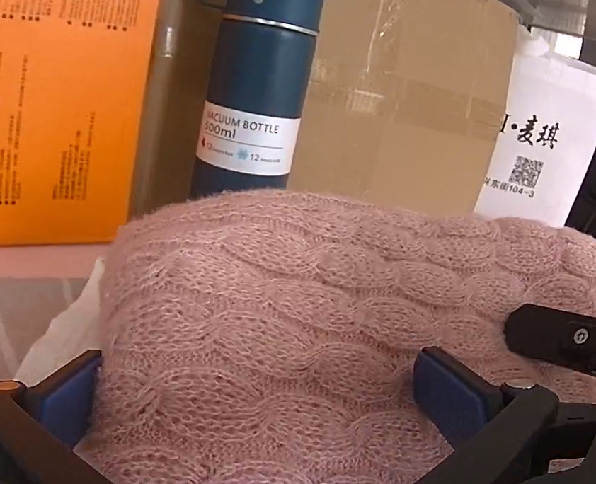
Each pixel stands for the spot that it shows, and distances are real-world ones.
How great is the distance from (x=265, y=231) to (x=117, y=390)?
6.6 centimetres

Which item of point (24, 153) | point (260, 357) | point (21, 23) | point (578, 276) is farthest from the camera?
point (24, 153)

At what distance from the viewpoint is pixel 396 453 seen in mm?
123

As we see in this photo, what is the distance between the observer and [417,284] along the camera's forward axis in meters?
0.16

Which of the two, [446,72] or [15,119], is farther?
[446,72]

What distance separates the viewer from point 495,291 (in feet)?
0.55

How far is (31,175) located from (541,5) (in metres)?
6.12

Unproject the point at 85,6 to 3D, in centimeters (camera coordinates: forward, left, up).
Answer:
(29.8, 13.6, 15.2)

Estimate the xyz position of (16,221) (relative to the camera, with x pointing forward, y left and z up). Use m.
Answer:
(0.323, 0.191, 0.013)

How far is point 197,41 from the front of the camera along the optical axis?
0.35 meters

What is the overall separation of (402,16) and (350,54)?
0.07 m

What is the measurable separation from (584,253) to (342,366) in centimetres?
11.0

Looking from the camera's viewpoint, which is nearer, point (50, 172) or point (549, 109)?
point (50, 172)

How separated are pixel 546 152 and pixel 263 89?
0.52m

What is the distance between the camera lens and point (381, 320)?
15.0 cm

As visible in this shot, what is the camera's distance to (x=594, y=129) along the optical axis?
65.0 centimetres

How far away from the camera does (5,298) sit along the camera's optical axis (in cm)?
25.5

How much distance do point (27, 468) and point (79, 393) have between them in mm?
45

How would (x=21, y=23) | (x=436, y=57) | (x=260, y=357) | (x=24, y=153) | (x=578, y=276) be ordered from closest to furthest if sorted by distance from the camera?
1. (x=260, y=357)
2. (x=578, y=276)
3. (x=21, y=23)
4. (x=24, y=153)
5. (x=436, y=57)

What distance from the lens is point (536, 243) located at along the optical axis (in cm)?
18.4

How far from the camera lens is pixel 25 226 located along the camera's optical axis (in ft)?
1.08

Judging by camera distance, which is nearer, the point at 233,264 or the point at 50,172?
the point at 233,264

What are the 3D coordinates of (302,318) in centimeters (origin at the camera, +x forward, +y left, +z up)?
(13.9, -0.1, -2.0)
